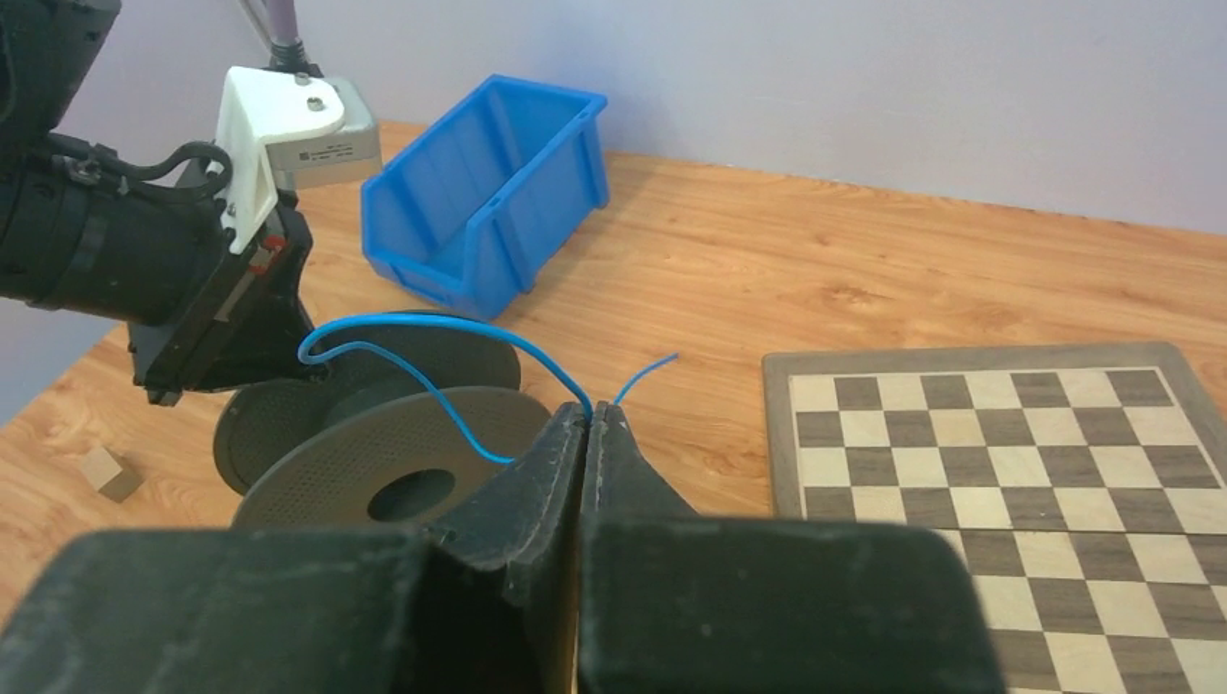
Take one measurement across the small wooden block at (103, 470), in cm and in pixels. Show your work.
Physical size ≈ 5.7 cm
Endpoints: (85, 454), (132, 494)
Size in pixels = sqrt((132 - 85)^2 + (494 - 454)^2) = 62 px
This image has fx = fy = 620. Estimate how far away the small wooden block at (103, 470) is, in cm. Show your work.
Depth = focal length * physical size / size in pixels = 620 * 5.7 / 62 = 57.0 cm
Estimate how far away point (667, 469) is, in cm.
47.6
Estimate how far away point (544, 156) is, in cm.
56.2
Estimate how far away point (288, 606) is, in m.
0.031
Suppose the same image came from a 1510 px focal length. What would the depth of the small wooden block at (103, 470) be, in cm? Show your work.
Depth = focal length * physical size / size in pixels = 1510 * 5.7 / 62 = 138.8 cm
